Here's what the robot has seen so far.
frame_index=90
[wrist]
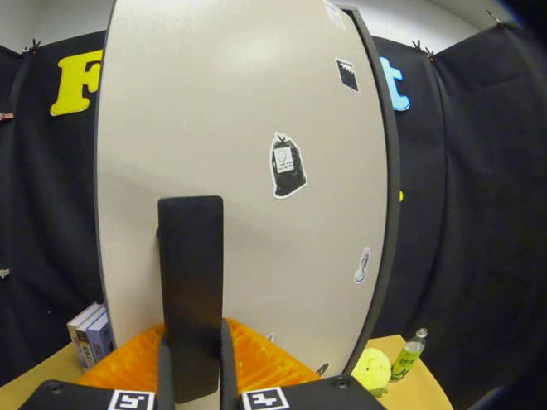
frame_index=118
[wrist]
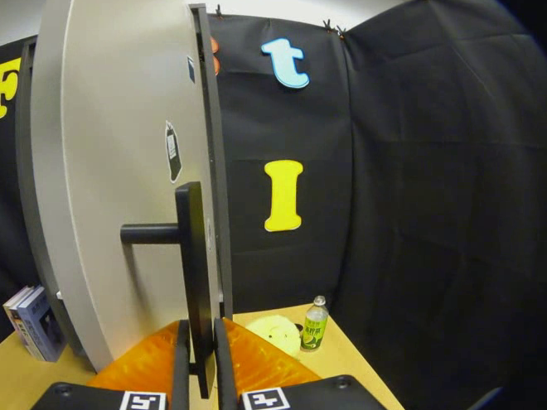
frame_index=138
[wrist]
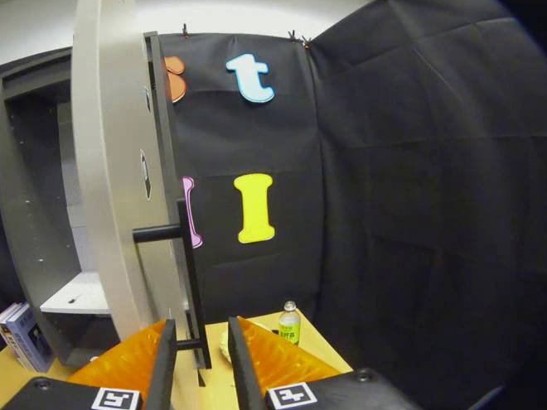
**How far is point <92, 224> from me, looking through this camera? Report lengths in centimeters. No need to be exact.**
13cm.

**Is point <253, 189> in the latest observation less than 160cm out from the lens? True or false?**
True.

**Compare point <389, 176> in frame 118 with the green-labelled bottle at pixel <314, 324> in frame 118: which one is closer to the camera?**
The green-labelled bottle at pixel <314, 324> in frame 118.

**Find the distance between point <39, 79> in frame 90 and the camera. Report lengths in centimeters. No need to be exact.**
60cm.

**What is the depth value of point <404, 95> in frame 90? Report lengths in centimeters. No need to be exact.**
87cm.

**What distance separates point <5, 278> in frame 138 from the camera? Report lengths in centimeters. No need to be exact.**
56cm.

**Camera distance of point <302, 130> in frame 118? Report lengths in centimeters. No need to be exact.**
97cm.

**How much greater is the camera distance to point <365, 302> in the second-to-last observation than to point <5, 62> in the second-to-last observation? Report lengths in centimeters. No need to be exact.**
65cm.

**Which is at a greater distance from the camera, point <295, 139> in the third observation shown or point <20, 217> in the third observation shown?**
Point <295, 139> in the third observation shown.

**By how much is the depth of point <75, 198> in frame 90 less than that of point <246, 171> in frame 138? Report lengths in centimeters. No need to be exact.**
30cm.

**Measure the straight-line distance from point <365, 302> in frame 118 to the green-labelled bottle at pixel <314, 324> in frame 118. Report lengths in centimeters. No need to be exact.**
56cm.

